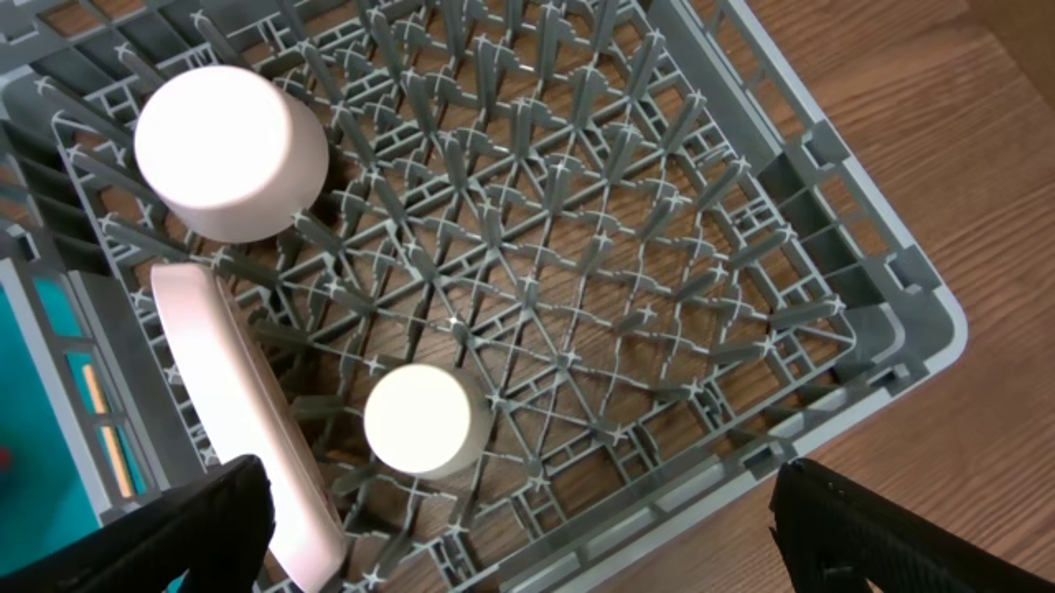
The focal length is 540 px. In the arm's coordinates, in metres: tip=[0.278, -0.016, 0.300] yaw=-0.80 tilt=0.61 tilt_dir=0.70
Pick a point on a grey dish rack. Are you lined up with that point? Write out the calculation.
Grey dish rack: pixel (511, 244)
Going straight down, the gripper lands at: (506, 415)
Error right in the picture ≈ 0.003 m
Error up in the picture ≈ 0.128 m
Picture right, in the arm's axes = (cos(yaw), sin(yaw)) = (cos(-0.80), sin(-0.80)) = (0.697, -0.717)
Picture up, in the arm's axes = (-sin(yaw), cos(yaw)) = (0.717, 0.697)
Move = error right × picture right + error up × picture up = 0.003 × (0.697, -0.717) + 0.128 × (0.717, 0.697) = (0.094, 0.087) m
New position = tip + move = (0.278, -0.016) + (0.094, 0.087) = (0.372, 0.071) m
Length of the move = √(0.094² + 0.087²) = 0.128 m
Lined up (within 0.02 m)? 0.128 ≥ 0.02, so no
